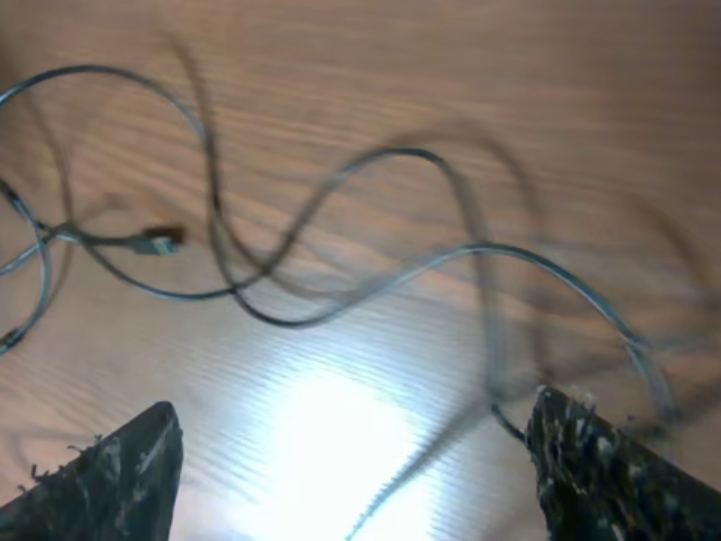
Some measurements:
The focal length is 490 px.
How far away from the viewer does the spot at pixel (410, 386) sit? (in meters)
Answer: About 0.302 m
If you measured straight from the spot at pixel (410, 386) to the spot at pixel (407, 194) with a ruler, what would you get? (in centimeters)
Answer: About 11.8 cm
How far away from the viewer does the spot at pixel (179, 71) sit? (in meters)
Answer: About 0.337 m
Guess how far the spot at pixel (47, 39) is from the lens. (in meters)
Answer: About 0.370 m
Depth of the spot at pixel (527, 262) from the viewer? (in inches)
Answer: About 11.0 in
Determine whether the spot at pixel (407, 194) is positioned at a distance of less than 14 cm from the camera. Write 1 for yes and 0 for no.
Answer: 0
